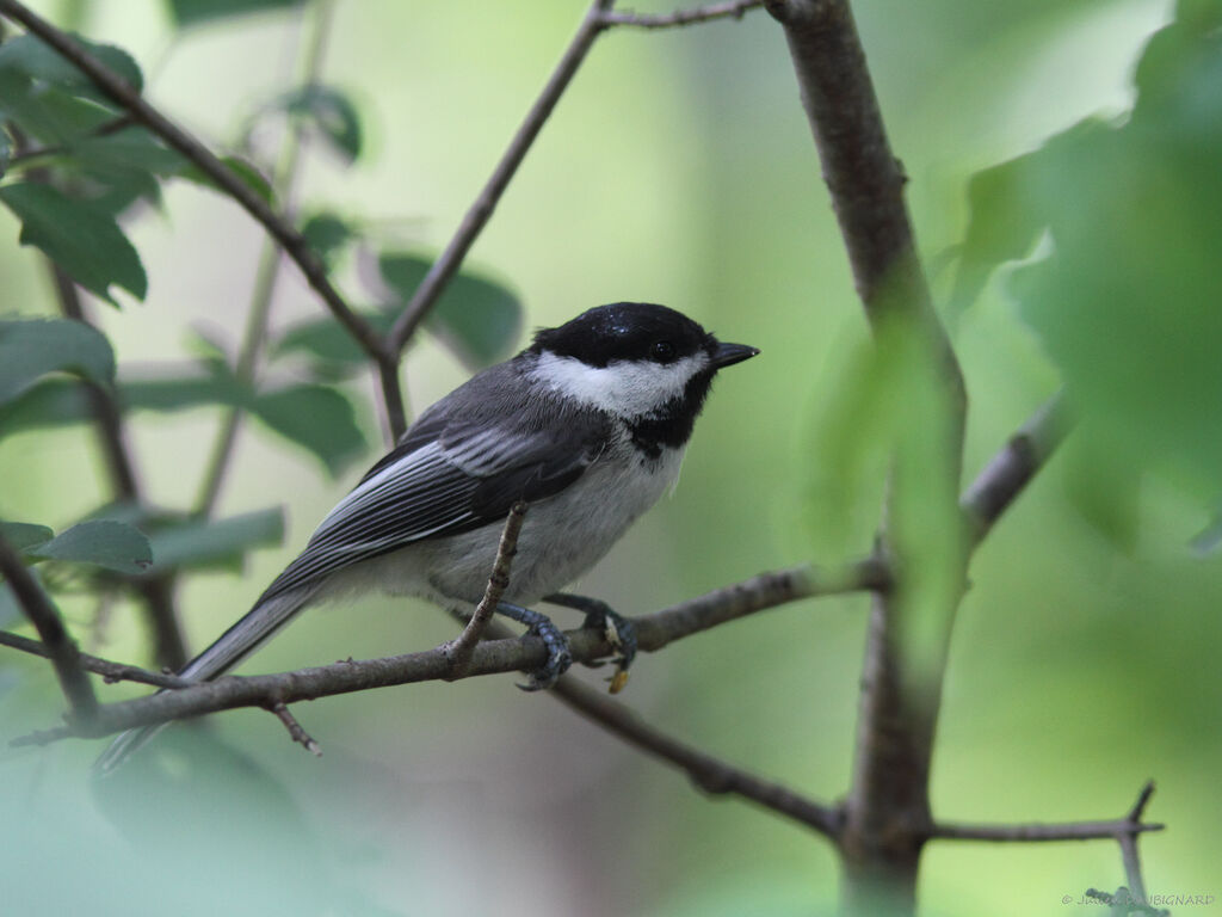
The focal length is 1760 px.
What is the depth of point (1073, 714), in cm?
29.7
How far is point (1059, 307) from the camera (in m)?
0.17
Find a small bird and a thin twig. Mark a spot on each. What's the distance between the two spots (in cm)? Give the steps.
Small bird: at (498, 459), depth ≈ 31.7 cm
Thin twig: at (482, 653), depth ≈ 24.5 cm
Difference in the image plane ≈ 2.7 cm
Depth difference = 31.7 − 24.5 = 7.2 cm
Distance = √(difference in the image plane² + depth difference²) = √(2.7² + 7.2²) = 7.7 cm
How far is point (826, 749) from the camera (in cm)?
40.5
